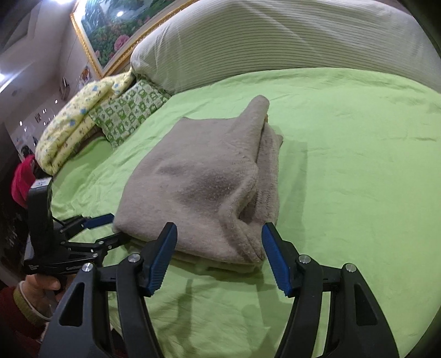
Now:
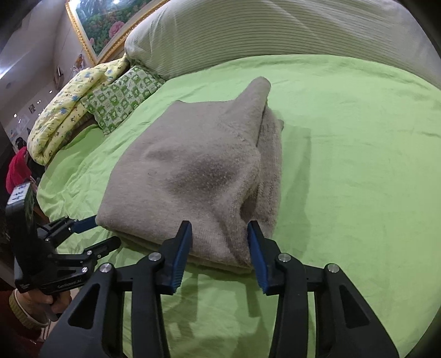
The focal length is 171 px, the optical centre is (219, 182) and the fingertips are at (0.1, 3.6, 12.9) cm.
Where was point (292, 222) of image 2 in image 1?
[289, 227]
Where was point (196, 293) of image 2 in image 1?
[204, 292]
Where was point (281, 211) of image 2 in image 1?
[279, 217]
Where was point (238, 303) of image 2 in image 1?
[241, 300]
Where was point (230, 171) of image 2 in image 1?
[232, 183]
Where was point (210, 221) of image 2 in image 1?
[215, 226]
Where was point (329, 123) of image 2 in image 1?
[325, 135]
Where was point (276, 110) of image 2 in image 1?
[275, 125]
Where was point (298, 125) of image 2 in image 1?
[296, 139]
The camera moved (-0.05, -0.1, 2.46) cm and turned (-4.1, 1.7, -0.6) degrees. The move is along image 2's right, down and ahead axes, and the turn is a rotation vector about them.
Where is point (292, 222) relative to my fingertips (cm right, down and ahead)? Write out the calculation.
Same point in image 1: (289, 227)
Lens distortion: too large to triangulate
Estimated depth ~ 15.2 cm
Right of the camera ~ 7.1 cm
Down from the camera ~ 3.9 cm
From the fingertips = (right, down, depth) - fingertips = (7.1, 3.9, 15.2) - (0.1, 3.6, 12.9) = (7.0, 0.3, 2.3) cm
Is that point where the fingertips would close? no
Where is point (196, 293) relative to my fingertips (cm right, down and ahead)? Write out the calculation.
Same point in image 1: (204, 292)
Lens distortion: noticeable, but triangulation still works here
Without the rotation = (204, 292) rotated by (4.1, -1.7, 0.6) degrees = (199, 276)
Shift in y = 276 - 293 = -17 px
Pixels from centre = 276 - 182 = 94 px
Depth = (focal length * move down - pixels from centre * move ahead) / shift = (171 * (-0.1) - 94 * 2.46) / (-17) = (-17.1 - 231.24) / (-17) = -248.34 / (-17) = 14.6 cm
Right of the camera ~ -2.3 cm
Down from the camera ~ 11.3 cm
From the fingertips = (right, down, depth) - fingertips = (-2.3, 11.3, 14.6) - (0.1, 3.6, 12.9) = (-2.4, 7.7, 1.7) cm
Is that point where the fingertips would close? no
